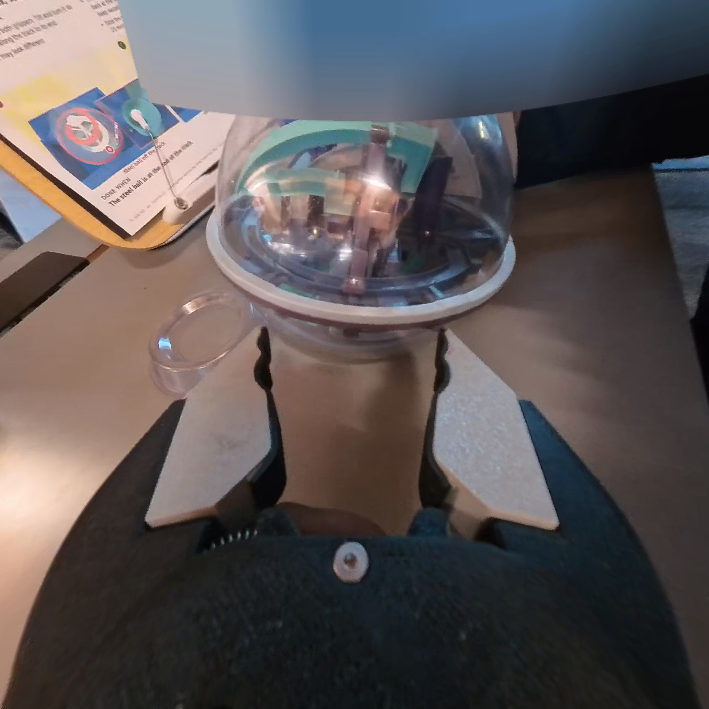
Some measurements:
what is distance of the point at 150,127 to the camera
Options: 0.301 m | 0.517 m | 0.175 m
0.301 m
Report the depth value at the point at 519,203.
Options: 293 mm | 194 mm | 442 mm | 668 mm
293 mm
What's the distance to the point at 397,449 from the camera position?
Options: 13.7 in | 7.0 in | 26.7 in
7.0 in
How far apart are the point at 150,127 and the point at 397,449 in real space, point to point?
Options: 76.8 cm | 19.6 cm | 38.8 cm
38.8 cm
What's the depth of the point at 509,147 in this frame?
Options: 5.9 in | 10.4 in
5.9 in
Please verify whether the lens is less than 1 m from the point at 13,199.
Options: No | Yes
No
